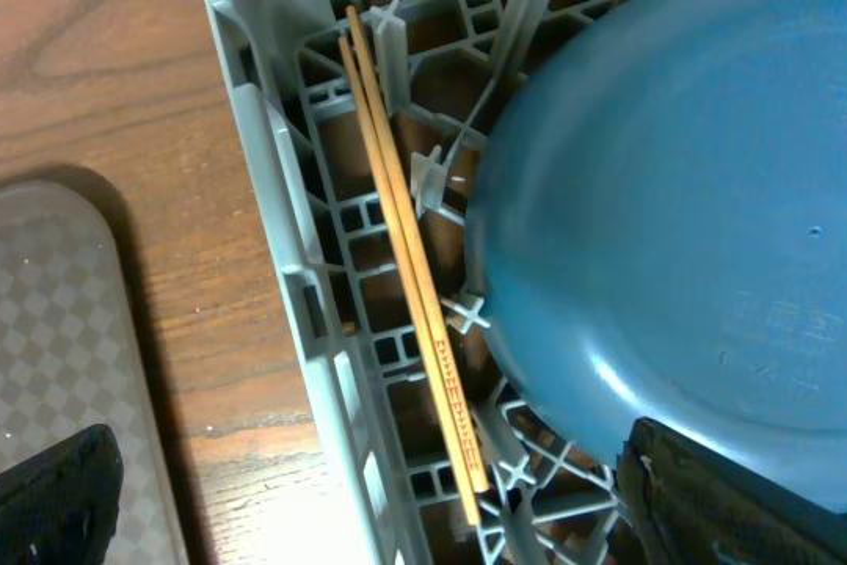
Input: Is the gripper's aim off the light blue bowl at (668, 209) by no more than 5 cm?
1: No
2: Yes
Output: 1: No
Input: How far in front of the end effector tip, along its axis, is the light blue bowl?
1: 8 cm
2: 6 cm
3: 4 cm
Output: 1: 8 cm
